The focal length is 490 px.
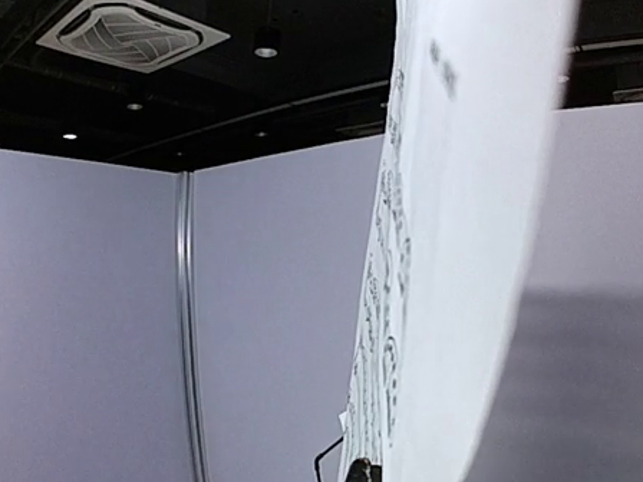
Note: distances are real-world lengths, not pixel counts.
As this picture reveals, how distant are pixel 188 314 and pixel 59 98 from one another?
11.857ft

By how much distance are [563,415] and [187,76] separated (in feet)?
12.708

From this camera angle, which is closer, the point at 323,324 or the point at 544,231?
the point at 544,231

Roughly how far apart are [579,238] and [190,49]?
289.8cm

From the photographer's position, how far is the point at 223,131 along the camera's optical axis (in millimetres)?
4749

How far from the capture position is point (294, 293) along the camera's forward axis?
0.955 m

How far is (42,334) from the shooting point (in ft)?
2.828

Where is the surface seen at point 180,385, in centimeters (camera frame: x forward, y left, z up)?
(112.8, 34.8, -34.8)

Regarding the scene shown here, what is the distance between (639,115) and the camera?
0.576m

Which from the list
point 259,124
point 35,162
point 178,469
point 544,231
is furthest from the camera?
point 259,124

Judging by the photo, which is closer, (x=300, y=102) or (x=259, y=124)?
(x=300, y=102)

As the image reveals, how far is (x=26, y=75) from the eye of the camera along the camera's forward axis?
3356mm

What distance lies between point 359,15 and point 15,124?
132.87 inches

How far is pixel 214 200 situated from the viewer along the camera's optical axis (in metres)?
1.101

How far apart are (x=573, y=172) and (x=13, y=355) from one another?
1.029 meters

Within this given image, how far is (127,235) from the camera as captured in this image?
40.86 inches

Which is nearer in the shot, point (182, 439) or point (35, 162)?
point (35, 162)

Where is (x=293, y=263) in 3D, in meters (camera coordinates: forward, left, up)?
(0.955, 0.055, -0.043)

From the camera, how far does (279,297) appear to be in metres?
0.980

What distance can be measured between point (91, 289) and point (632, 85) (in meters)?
3.836

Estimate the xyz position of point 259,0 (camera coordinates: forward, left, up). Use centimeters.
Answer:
(299.7, 44.9, 159.6)

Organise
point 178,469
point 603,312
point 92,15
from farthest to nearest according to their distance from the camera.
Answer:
1. point 92,15
2. point 178,469
3. point 603,312

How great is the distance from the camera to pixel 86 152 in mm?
4646
